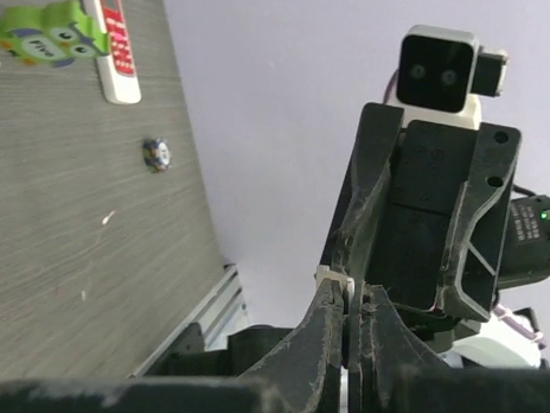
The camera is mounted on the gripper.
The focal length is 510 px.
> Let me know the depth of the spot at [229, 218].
About 85.5 centimeters
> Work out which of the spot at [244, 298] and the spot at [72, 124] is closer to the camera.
The spot at [72, 124]
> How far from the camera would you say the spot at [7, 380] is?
About 38.3 centimeters
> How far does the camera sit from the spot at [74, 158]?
About 49.8 centimeters
